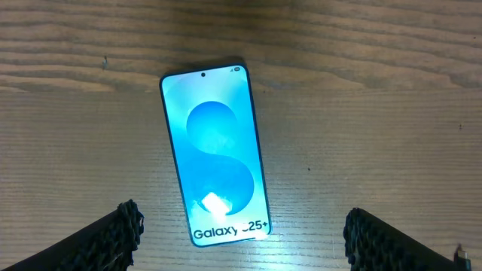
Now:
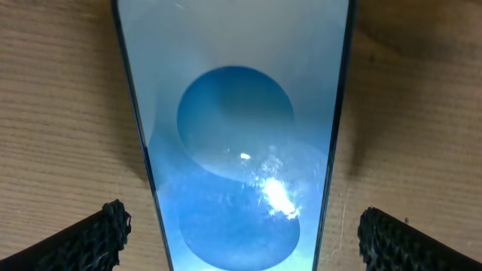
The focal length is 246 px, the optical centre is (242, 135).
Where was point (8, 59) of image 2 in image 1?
[110, 114]
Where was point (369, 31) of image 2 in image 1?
[260, 82]
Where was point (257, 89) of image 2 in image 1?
[219, 109]
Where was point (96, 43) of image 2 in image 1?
[150, 101]
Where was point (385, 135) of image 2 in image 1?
[281, 124]
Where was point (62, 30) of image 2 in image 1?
[135, 98]
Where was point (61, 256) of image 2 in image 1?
on the gripper
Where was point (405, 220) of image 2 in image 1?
[308, 169]
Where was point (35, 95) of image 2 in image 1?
[119, 128]
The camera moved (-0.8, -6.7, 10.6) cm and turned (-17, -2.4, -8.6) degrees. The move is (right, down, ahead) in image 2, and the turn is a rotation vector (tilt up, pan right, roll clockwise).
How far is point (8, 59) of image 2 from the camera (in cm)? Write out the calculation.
In image 1: (110, 114)
Lens distortion: small
With the camera's turn undone = (110, 114) rotated by (17, 2.4, 8.6) degrees = (123, 17)
Disparity in x = 123 − 8 = 115 px
Pixels from centre = 123 − 242 = -119 px
Depth = (focal length × move right − pixels from centre × move ahead) ÷ disparity = (246 × (-0.8) − (-119) × 10.6) ÷ 115 = (-196.8 − (-1261.4)) ÷ 115 = 1064.6 ÷ 115 = 9.3 cm
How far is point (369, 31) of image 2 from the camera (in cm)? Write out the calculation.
In image 1: (260, 82)
Lens distortion: small
With the camera's turn undone = (260, 82) rotated by (17, 2.4, 8.6) degrees = (288, 2)
Disparity in x = 288 − 369 = -81 px
Pixels from centre = 288 − 242 = 46 px
Depth = (focal length × move right − pixels from centre × move ahead) ÷ disparity = (246 × (-0.8) − 46 × 10.6) ÷ (-81) = (-196.8 − 487.6) ÷ (-81) = -684.4 ÷ (-81) = 8.4 cm
